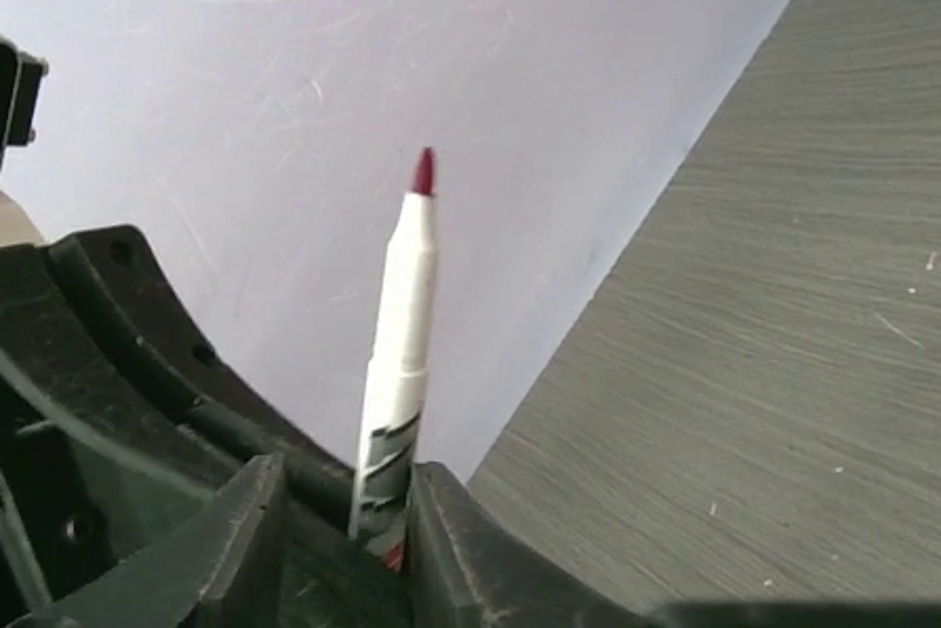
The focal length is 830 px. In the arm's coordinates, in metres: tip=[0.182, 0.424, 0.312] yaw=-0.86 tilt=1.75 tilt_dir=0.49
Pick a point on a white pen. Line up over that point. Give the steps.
White pen: at (398, 367)
Going straight down, the gripper lands at: (361, 487)
Error right in the image: about 0.024 m
Error up in the image: about 0.002 m
Image right, in the arm's axes = (cos(yaw), sin(yaw)) = (cos(-0.86), sin(-0.86)) = (0.652, -0.758)
Image up, in the arm's axes = (-sin(yaw), cos(yaw)) = (0.758, 0.652)
Move = error right * image right + error up * image up = 0.024 * (0.652, -0.758) + 0.002 * (0.758, 0.652) = (0.017, -0.017) m
Target = tip + move = (0.182, 0.424) + (0.017, -0.017) = (0.199, 0.407) m
Distance to move = sqrt(0.017^2 + (-0.017)^2) = 0.024 m
Lined up before moving (within 0.02 m)? 0.024 >= 0.02, so no
